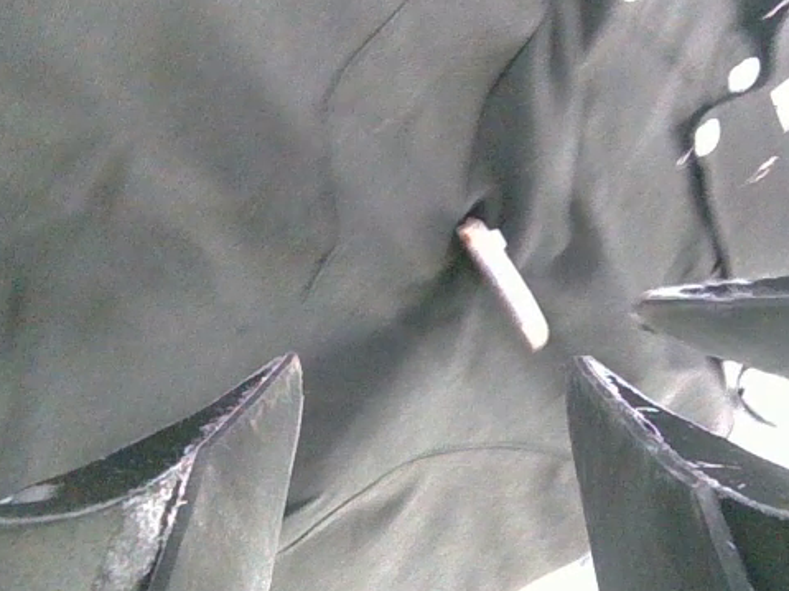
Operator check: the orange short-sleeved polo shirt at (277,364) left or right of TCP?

No orange short-sleeved polo shirt in this image

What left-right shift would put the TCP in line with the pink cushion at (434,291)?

Not in view

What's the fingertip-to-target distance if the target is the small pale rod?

5.1 cm

